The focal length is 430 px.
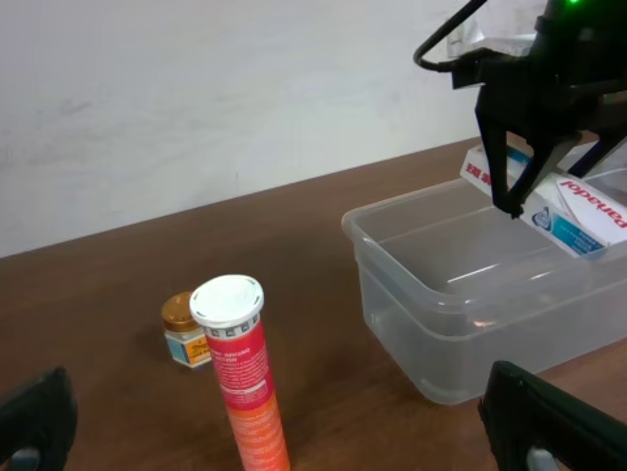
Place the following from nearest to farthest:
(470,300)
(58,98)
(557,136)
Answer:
(470,300) < (557,136) < (58,98)

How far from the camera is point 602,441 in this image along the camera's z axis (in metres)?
0.065

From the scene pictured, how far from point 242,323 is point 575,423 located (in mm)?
126

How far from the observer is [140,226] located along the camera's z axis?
23.22 inches

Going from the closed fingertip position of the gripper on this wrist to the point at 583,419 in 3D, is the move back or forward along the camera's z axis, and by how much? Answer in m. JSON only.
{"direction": "back", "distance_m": 0.025}

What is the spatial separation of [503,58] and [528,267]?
0.207 m

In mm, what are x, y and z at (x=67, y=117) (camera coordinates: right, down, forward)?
(-310, -149, 510)

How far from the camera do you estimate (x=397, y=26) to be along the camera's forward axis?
626 mm

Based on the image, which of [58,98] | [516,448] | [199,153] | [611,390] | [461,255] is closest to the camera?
[516,448]

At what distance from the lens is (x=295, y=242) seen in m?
0.502

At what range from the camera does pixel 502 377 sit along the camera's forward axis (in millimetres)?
91

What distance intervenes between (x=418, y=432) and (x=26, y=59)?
55.8 centimetres

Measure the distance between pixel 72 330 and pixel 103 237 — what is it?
0.664 feet

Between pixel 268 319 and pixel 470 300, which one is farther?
pixel 268 319

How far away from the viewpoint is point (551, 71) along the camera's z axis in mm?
256

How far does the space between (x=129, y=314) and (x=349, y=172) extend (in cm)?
40.2

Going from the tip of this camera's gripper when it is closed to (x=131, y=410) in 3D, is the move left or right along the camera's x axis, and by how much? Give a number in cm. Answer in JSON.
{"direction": "left", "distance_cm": 13.0}

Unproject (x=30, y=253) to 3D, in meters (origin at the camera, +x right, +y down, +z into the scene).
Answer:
(-0.389, 0.024, 0.553)

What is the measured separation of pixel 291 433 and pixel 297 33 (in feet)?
1.649

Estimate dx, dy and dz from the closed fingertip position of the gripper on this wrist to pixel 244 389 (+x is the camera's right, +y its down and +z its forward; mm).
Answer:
(-23, 35, 93)

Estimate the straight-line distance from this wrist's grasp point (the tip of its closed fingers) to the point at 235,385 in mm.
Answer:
102

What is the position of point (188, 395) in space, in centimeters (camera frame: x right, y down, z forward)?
(-9.6, 12.3, 31.8)

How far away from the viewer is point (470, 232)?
384 mm

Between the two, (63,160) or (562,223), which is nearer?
(562,223)

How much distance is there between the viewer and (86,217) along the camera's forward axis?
1.867 feet

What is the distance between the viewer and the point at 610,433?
0.215 feet

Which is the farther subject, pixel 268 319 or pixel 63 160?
pixel 63 160
